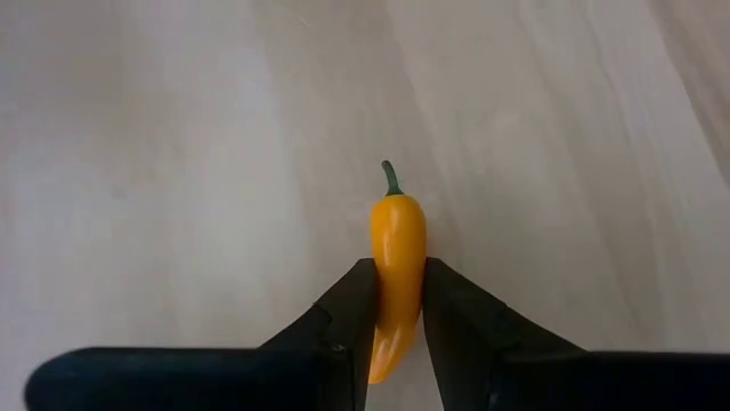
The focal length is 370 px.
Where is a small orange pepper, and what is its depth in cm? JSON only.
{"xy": [396, 218], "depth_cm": 9.9}
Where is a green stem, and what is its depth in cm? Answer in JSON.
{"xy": [389, 175], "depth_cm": 11.8}
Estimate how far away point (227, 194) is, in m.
0.12
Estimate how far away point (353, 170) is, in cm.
12.1
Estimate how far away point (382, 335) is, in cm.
10.0
